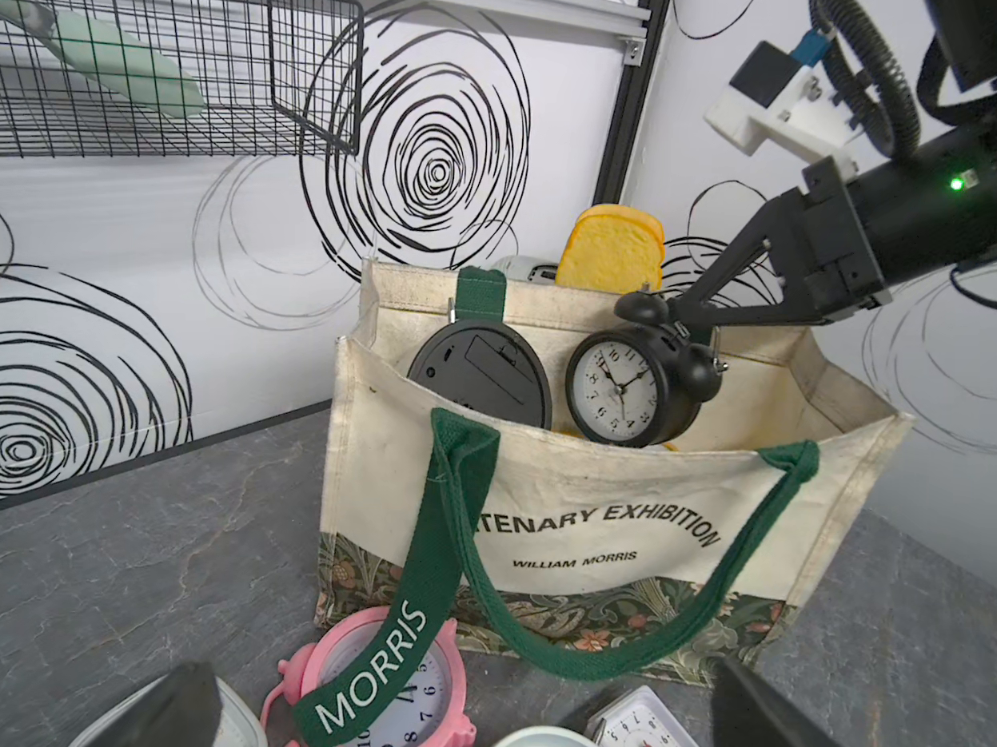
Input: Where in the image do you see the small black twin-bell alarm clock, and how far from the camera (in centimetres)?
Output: 631,387, 35cm
